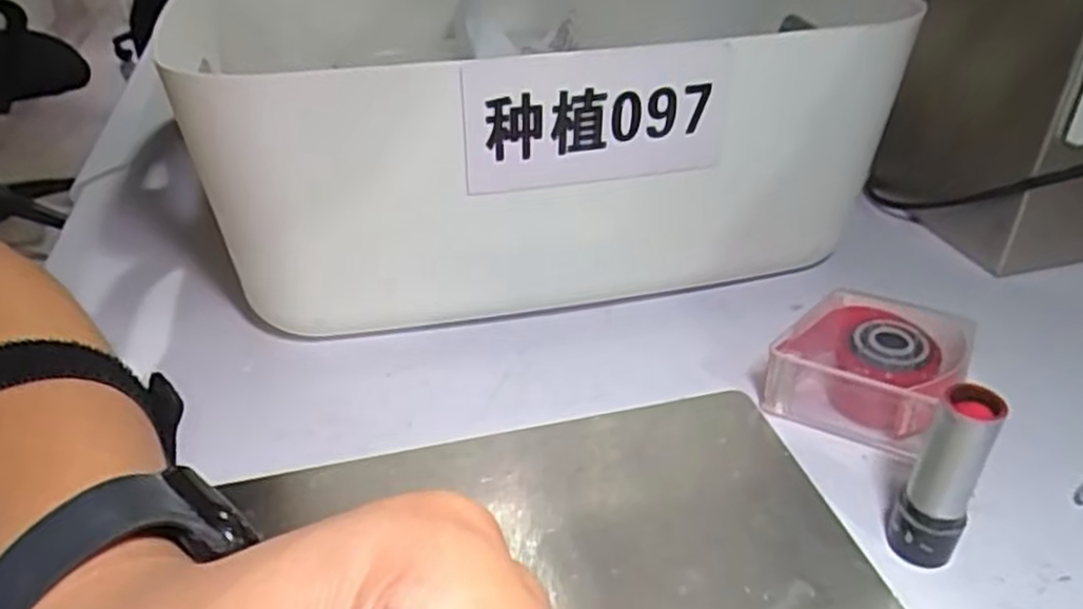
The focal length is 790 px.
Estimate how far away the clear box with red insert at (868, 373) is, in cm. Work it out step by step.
Opposite edges: (772, 344), (943, 397)
Actual span ~ 6.7 cm
Apparent span = sqrt((943 - 772)**2 + (397 - 344)**2) = 179 px
Distance = focal length * actual span / apparent span = 790 * 6.7 / 179 = 29.6 cm
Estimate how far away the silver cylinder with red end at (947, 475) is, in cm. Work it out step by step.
Opposite edges: (989, 388), (907, 563)
Actual span ~ 5.6 cm
Apparent span = sqrt((989 - 907)**2 + (563 - 388)**2) = 193 px
Distance = focal length * actual span / apparent span = 790 * 5.6 / 193 = 22.9 cm
